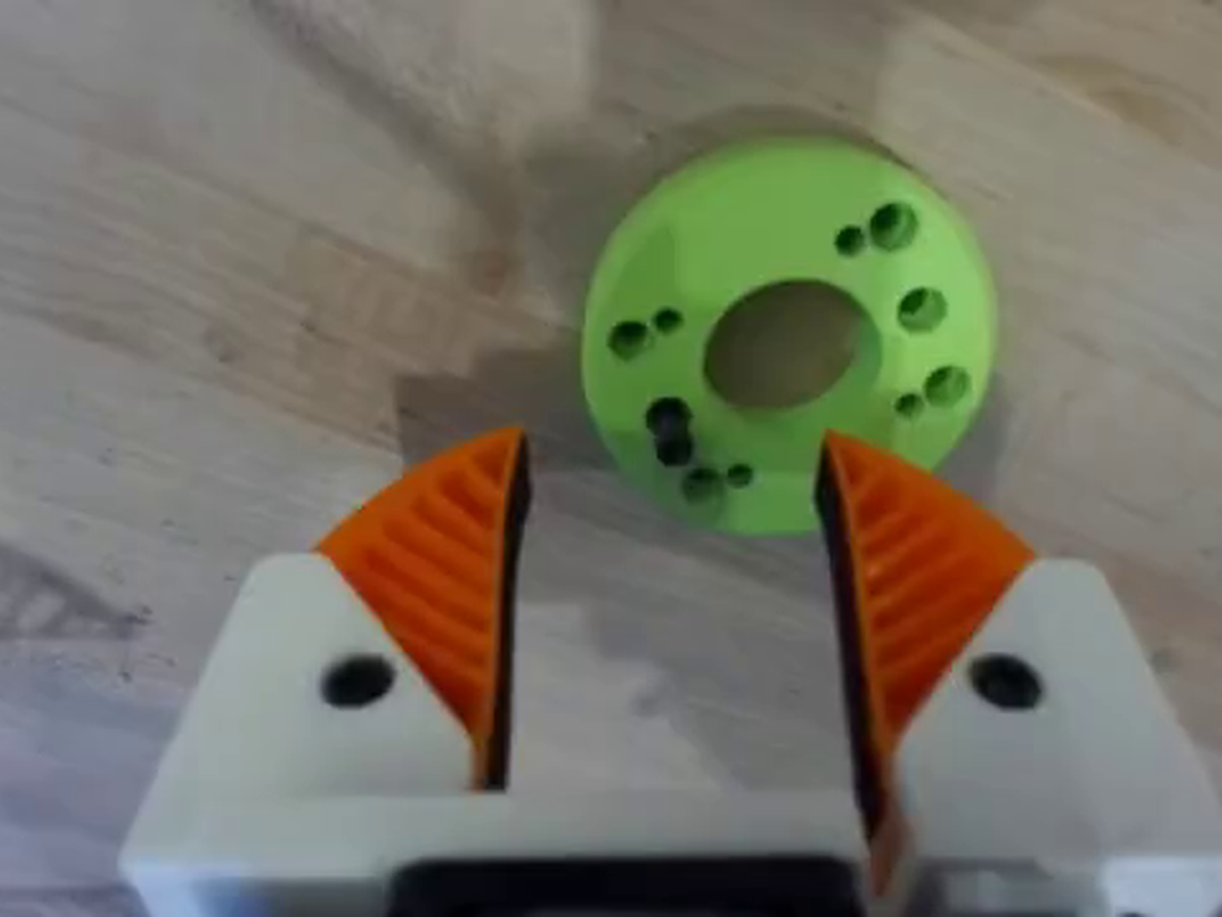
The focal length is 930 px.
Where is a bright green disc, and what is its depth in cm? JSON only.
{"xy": [780, 212], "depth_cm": 18.8}
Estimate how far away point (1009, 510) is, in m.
0.25
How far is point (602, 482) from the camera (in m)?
0.23
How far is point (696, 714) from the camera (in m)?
0.27
